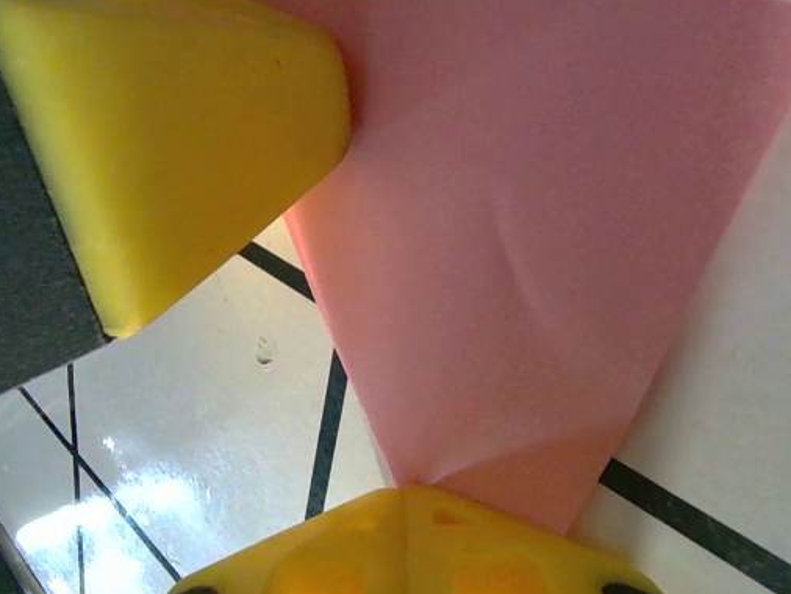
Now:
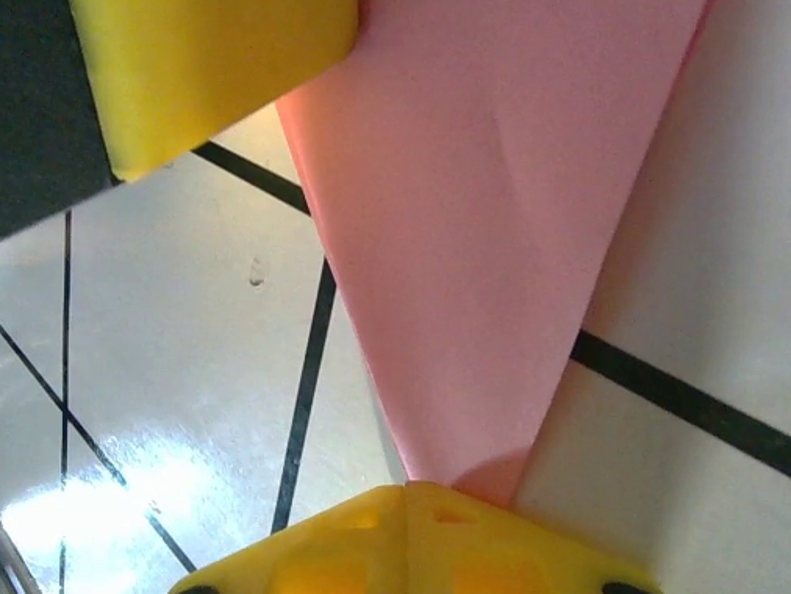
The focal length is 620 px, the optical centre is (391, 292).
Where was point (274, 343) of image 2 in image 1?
[286, 420]
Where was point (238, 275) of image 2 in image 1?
[245, 352]
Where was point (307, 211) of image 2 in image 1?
[310, 296]
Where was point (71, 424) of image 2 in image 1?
[82, 465]
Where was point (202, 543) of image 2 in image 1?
hidden
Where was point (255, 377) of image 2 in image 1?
[268, 449]
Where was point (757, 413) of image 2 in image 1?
[788, 558]
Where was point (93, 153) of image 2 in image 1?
[95, 312]
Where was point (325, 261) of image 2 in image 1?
[335, 350]
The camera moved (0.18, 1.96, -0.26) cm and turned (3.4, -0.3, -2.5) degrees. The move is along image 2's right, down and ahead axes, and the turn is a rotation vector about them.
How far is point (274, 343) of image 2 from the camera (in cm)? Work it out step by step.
Match in image 1: (286, 420)
Lens distortion: small
Corrected for the turn = (286, 420) rotated by (-3.4, 0.3, 2.5) degrees = (282, 454)
Parallax in y = 454 − 343 = 111 px
Pixels from centre = 454 − 292 = 162 px
Depth = (focal length × move down − pixels from centre × move ahead) ÷ parallax = (620 × 1.96 − 162 × (-0.26)) ÷ 111 = (1215.2 − (-42.12)) ÷ 111 = 1257.32 ÷ 111 = 11.3 cm
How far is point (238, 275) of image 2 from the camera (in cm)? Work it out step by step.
Match in image 1: (245, 352)
Lens distortion: small
Corrected for the turn = (245, 352) rotated by (-3.4, 0.3, 2.5) degrees = (244, 383)
Parallax in y = 383 − 275 = 108 px
Pixels from centre = 383 − 292 = 91 px
Depth = (focal length × move down − pixels from centre × move ahead) ÷ parallax = (620 × 1.96 − 91 × (-0.26)) ÷ 108 = (1215.2 − (-23.66)) ÷ 108 = 1238.86 ÷ 108 = 11.5 cm
